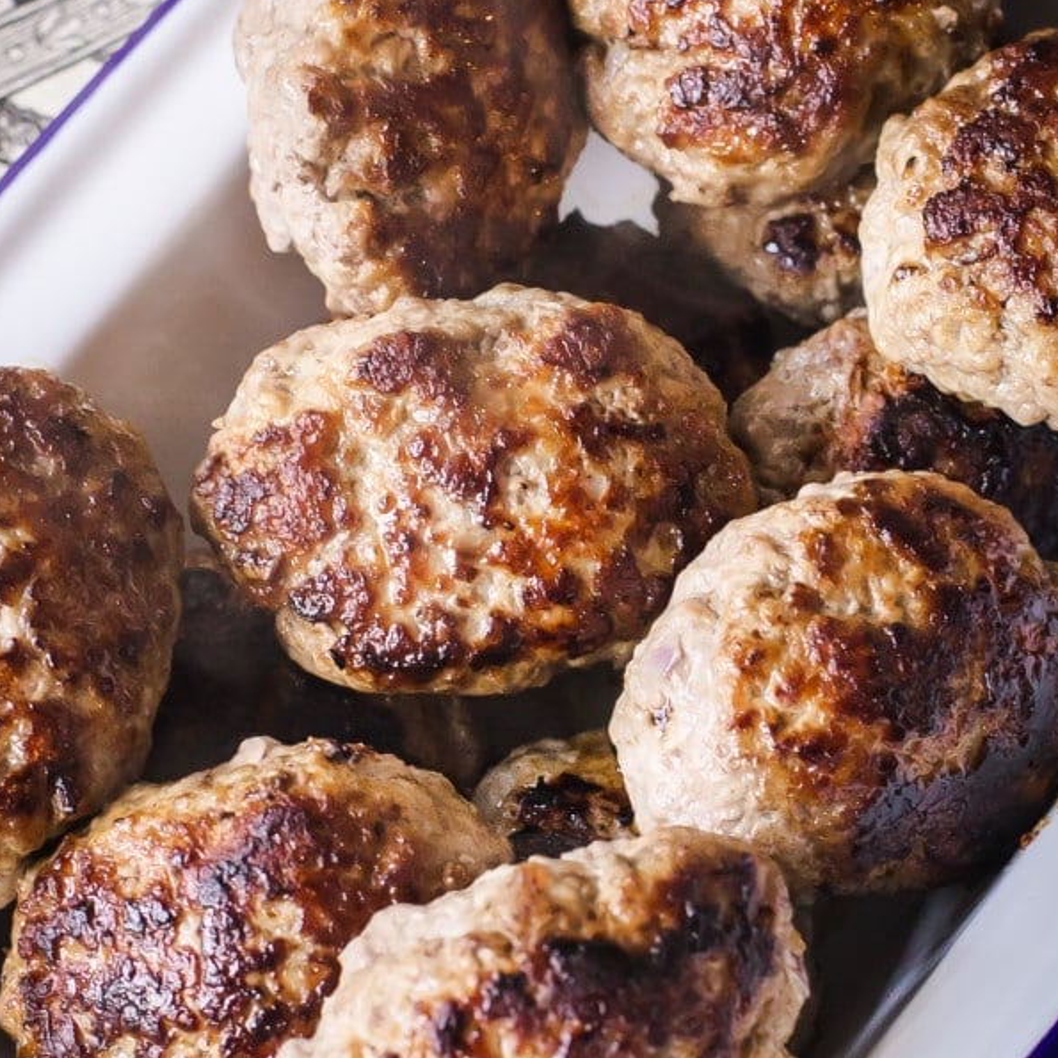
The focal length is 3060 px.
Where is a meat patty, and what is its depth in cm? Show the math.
Location: (466, 486)
Opposite edges: (198, 520), (738, 452)
Size in pixels = sqrt((738 - 198)^2 + (520 - 452)^2) = 544 px
Real size ≈ 7.8 cm
Depth = focal length * real size / size in pixels = 3060 * 7.8 / 544 = 43.9 cm
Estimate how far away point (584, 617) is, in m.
0.43
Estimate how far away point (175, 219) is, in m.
0.48
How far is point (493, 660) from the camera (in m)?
0.43
